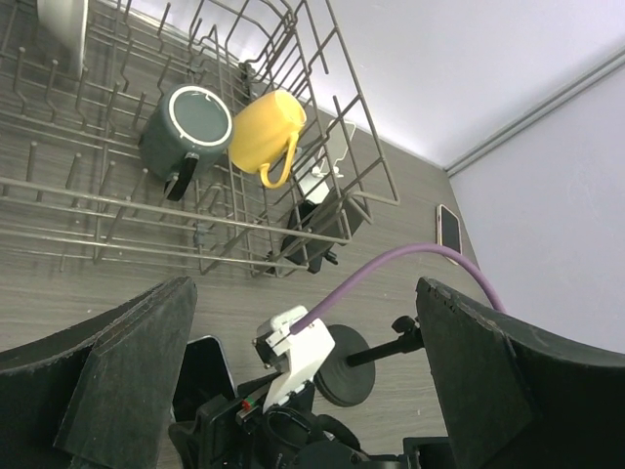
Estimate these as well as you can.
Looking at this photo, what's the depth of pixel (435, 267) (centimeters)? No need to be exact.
81 cm
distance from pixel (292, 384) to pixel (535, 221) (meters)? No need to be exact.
0.82 m
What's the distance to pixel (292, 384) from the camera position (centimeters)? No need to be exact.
30 cm
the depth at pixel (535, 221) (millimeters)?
898 mm
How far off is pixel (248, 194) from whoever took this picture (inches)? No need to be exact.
23 in
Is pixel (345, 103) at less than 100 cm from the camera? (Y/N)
Y
